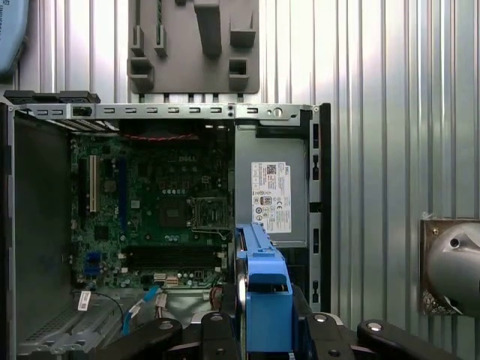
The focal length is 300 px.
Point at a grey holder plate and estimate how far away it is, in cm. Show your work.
Pixel: (172, 35)
Edges: (129, 46), (258, 46)
Size in pixels = 258 − 129 = 129 px
True size ≈ 20.0 cm
Distance = focal length × true size / size in pixels = 300 × 20.0 / 129 = 46.5 cm
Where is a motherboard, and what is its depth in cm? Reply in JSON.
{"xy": [152, 215], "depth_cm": 46.1}
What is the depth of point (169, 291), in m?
0.468
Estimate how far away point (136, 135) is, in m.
0.319
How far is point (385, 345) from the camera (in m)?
0.097
